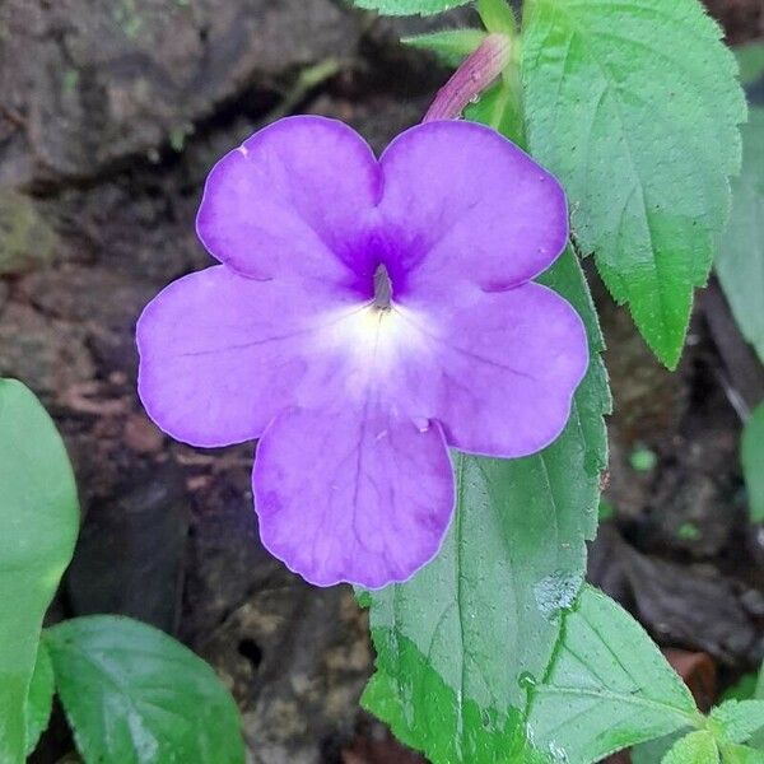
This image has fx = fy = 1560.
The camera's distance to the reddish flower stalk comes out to 16.7 cm.
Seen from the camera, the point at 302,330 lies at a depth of 15.5 cm.
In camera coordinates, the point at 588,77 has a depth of 16.4 cm.
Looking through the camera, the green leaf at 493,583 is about 17.0 cm away.
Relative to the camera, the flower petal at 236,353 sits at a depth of 15.1 cm.
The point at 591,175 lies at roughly 16.3 cm from the camera.
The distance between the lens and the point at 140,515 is 21.1 cm.
